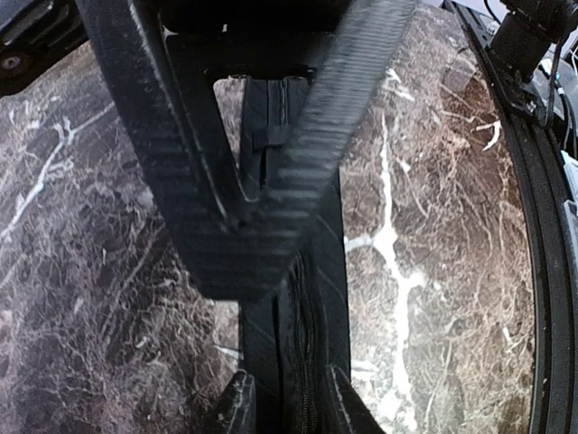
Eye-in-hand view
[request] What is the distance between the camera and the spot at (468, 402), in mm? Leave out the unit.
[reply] 119
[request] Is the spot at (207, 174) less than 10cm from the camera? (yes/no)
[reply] Yes.
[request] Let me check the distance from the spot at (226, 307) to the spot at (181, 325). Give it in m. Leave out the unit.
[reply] 0.023
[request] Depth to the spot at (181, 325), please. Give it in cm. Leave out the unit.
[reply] 13.1
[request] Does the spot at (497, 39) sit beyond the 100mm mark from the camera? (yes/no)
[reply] Yes.
